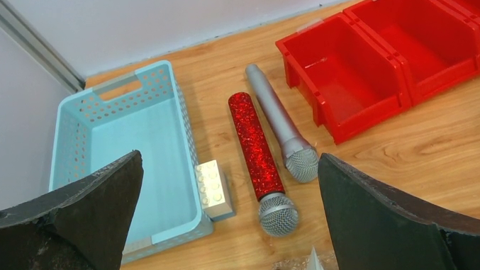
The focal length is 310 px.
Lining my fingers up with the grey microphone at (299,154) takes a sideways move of 4 inches right.
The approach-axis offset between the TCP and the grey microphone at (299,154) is 6 inches.
